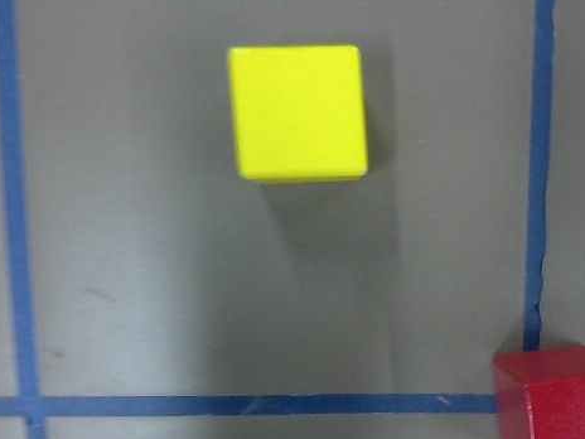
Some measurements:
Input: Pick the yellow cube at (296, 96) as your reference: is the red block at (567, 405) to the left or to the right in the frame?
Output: right
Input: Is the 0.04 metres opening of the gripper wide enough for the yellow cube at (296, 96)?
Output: No.
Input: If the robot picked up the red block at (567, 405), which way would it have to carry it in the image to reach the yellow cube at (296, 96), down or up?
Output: up
